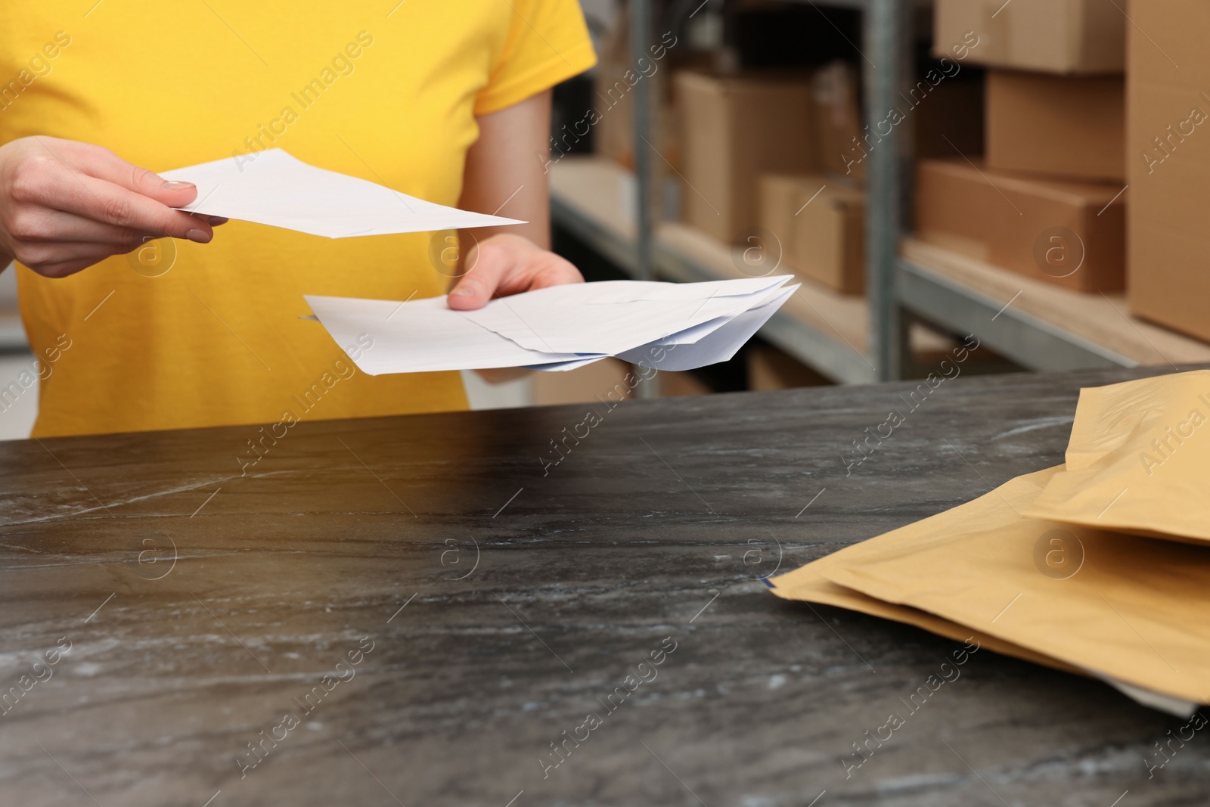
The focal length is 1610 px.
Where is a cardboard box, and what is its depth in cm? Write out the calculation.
Position in the image: (1025, 223)
Opposite edges: (916, 191), (1124, 249)
Apparent size = √((1124 − 916)² + (249 − 191)²) = 216 px
True size ≈ 27.0 cm
Depth = focal length × true size ÷ apparent size = 1610 × 27.0 ÷ 216 = 201.2 cm
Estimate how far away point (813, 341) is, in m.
2.557
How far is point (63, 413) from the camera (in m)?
1.499
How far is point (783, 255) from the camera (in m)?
2.812
